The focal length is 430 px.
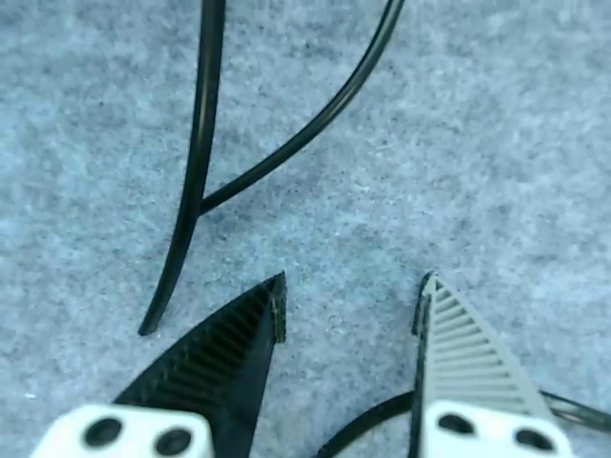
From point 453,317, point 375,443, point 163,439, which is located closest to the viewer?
point 163,439

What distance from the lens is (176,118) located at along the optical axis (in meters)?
0.108

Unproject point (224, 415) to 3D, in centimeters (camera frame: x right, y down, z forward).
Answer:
(-1.5, 3.4, 8.0)

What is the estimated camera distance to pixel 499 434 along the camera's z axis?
71 mm

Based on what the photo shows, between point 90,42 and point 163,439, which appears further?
point 90,42

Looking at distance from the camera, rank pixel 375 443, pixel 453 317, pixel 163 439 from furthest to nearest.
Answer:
1. pixel 375 443
2. pixel 453 317
3. pixel 163 439

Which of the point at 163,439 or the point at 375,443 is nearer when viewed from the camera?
the point at 163,439

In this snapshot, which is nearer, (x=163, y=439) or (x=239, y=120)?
(x=163, y=439)

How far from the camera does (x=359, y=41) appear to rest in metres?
0.101

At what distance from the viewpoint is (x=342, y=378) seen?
126mm

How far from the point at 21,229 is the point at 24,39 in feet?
0.160

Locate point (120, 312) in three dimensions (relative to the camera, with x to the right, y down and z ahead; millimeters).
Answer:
(-53, 24, 124)

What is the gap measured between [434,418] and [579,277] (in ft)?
0.220

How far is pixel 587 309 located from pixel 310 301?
0.075 m

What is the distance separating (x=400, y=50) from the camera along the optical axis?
0.101 metres

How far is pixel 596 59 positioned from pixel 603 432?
0.105 metres

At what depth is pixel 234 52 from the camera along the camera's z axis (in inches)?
4.05

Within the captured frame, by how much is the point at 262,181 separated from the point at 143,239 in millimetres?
36

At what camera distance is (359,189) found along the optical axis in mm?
110

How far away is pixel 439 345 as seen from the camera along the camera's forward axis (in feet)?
0.307

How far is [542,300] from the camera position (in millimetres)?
116

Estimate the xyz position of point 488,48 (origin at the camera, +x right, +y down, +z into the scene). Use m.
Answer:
(0.042, -0.042, 0.100)

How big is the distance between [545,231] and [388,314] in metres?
0.046
